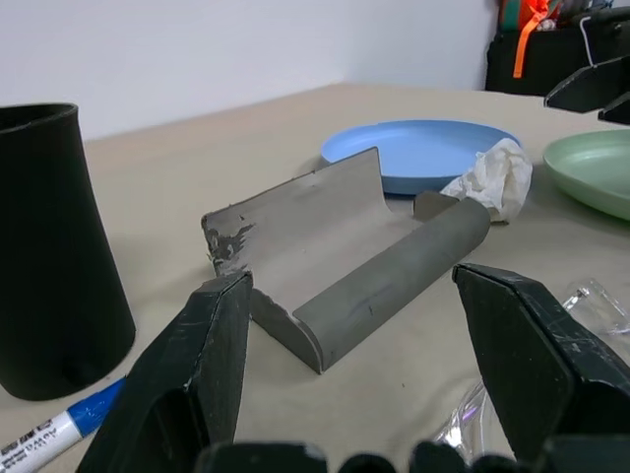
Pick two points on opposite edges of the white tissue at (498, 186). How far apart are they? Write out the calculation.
True size ≈ 4.4 cm
Edges: (475, 164), (521, 208)
Apparent size = √((521 - 475)² + (208 - 164)²) = 64 px
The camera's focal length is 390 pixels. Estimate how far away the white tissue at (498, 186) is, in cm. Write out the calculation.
Depth = focal length · true size / apparent size = 390 · 4.4 / 64 = 26.8 cm
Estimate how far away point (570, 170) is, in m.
0.34
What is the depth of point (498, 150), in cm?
27.0
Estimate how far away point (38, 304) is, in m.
0.16
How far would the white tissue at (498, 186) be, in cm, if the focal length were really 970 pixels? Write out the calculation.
Depth = focal length · true size / apparent size = 970 · 4.4 / 64 = 66.7 cm
